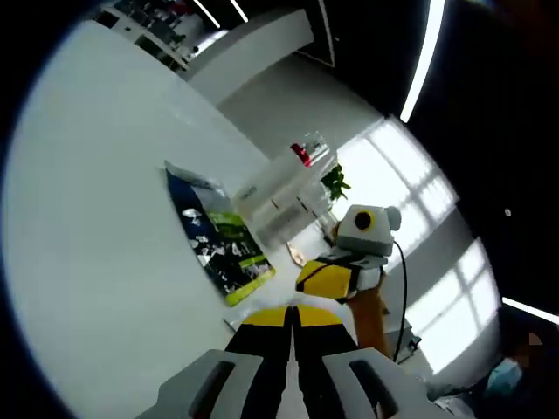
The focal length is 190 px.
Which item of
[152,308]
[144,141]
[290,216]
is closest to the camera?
[152,308]

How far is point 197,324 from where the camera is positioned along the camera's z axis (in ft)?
0.322

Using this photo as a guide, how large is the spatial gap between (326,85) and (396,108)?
1190 mm

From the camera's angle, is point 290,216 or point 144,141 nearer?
point 144,141

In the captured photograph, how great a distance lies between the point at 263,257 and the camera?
0.231 m

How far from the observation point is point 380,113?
2.156m

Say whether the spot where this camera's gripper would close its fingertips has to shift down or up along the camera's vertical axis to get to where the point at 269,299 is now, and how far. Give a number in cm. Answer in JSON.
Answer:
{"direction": "down", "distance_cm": 3.3}

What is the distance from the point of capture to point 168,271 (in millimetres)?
107

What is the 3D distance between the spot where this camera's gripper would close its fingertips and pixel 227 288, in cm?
5.4

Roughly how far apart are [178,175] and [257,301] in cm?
16.8

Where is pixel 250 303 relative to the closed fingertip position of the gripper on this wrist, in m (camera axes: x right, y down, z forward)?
(-0.032, 0.025, 0.030)

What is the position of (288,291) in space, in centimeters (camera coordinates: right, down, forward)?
(0.0, 9.1, 22.3)

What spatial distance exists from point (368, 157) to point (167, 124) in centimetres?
247.6

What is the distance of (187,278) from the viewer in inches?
4.65

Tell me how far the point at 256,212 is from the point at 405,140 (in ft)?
8.879

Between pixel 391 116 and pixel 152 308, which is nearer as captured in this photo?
pixel 152 308

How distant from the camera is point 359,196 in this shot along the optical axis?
7.451 ft

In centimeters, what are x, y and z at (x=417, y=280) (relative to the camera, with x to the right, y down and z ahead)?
(169.0, 79.2, 191.6)

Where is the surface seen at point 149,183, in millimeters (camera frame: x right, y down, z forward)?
(-134, -35, 139)

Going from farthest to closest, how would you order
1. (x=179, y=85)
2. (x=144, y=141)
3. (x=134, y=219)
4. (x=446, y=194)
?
(x=446, y=194) > (x=179, y=85) > (x=144, y=141) > (x=134, y=219)

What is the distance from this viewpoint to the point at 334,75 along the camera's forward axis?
236.1 cm

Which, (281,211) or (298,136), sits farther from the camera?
(298,136)

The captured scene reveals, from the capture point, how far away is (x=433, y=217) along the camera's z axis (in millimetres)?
1918

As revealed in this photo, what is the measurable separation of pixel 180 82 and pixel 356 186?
2.222m

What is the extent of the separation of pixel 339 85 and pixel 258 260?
3192 millimetres

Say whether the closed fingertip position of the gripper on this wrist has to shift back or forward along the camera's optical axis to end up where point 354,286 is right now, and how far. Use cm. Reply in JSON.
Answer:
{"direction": "forward", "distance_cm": 4.6}

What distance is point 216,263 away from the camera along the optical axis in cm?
15.5
